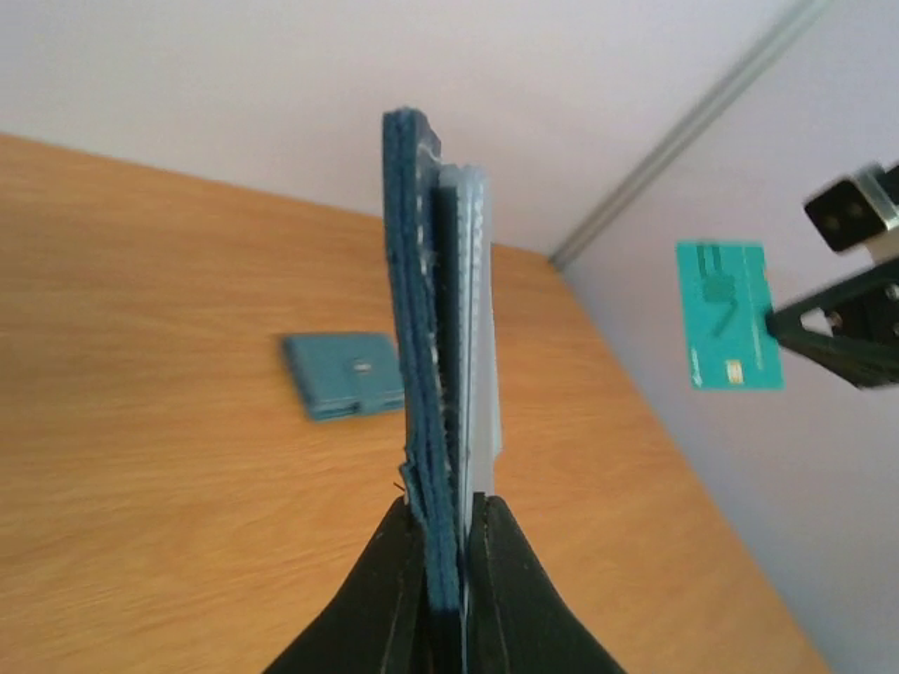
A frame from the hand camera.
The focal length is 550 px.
Prompt: Nudging the teal-green credit card at (x=725, y=294) sideways with fingers on its right side in the camera's view: toward the gripper or away from the gripper?
Response: toward the gripper

Prompt: If the teal wallet were knocked directly away from the teal-green credit card at (x=725, y=294), would it slide toward the right or left edge of the picture?
Response: left

